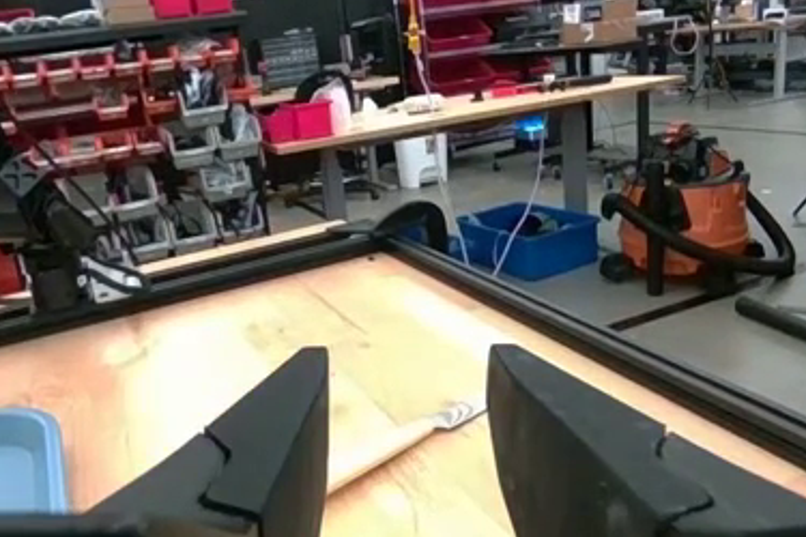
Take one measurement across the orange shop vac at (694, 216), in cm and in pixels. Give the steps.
Actual size ≈ 56.3 cm
Opposite edges: (689, 125), (698, 281)
Size in the image = sqrt((698 - 689)^2 + (281 - 125)^2) = 156 px
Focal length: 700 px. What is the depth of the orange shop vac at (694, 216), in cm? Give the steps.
Depth = focal length * actual size / size in the image = 700 * 56.3 / 156 = 252.6 cm
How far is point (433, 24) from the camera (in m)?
3.682
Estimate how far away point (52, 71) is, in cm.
211.7
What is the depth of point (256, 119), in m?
2.339
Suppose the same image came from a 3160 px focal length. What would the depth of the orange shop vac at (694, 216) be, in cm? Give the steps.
Depth = focal length * actual size / size in the image = 3160 * 56.3 / 156 = 1140.4 cm
